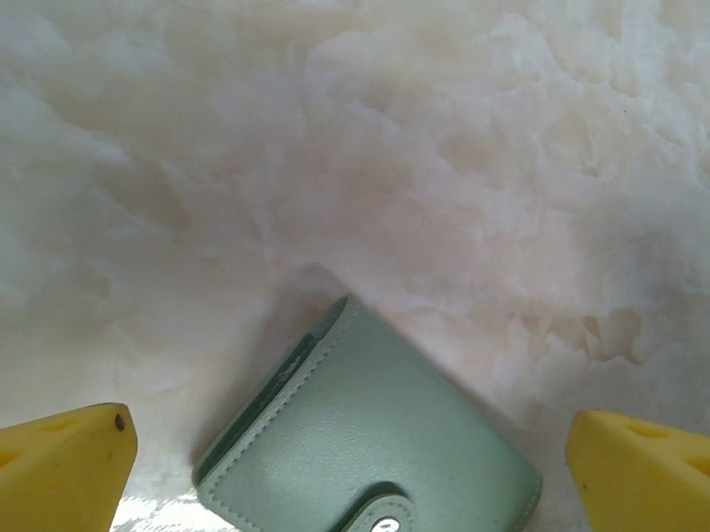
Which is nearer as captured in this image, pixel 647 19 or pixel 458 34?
pixel 458 34

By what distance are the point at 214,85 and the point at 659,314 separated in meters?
0.228

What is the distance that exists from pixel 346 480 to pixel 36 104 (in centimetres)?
14.1

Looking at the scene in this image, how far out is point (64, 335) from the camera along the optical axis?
12.2cm

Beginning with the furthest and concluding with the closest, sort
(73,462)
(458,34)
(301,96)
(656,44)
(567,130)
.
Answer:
(656,44) > (567,130) > (458,34) > (301,96) > (73,462)

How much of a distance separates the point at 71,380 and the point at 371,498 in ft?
0.314

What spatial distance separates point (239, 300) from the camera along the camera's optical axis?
140 millimetres

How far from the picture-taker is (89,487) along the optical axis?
79mm

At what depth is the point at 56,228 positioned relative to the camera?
4.78 inches

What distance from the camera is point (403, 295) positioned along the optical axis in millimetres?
162

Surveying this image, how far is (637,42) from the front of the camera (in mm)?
209

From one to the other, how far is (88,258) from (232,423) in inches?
2.56

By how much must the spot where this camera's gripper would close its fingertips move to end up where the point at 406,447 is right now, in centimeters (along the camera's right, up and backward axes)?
(1.8, -2.3, -4.7)

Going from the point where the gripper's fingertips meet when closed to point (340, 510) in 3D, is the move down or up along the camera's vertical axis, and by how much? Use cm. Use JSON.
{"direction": "down", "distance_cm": 4.0}

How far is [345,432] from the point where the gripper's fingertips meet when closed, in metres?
0.043

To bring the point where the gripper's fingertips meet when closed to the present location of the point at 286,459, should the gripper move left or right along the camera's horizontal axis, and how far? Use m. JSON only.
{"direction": "left", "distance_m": 0.019}

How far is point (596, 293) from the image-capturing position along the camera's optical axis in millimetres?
200

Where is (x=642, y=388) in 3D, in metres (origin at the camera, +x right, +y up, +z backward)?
(0.145, -0.059, -0.213)

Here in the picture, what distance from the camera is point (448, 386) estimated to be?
0.156 m

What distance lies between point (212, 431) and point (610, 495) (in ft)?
0.356

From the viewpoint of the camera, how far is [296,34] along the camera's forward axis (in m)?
0.146

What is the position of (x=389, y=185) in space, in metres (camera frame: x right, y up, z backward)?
(0.015, 0.031, -0.160)

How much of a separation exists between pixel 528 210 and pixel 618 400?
105 mm

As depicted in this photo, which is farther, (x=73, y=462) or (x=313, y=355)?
(x=313, y=355)

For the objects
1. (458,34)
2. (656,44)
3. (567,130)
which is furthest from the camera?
(656,44)

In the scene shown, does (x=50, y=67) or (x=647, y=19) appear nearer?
(x=50, y=67)

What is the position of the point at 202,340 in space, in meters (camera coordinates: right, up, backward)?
(-0.045, -0.022, -0.136)
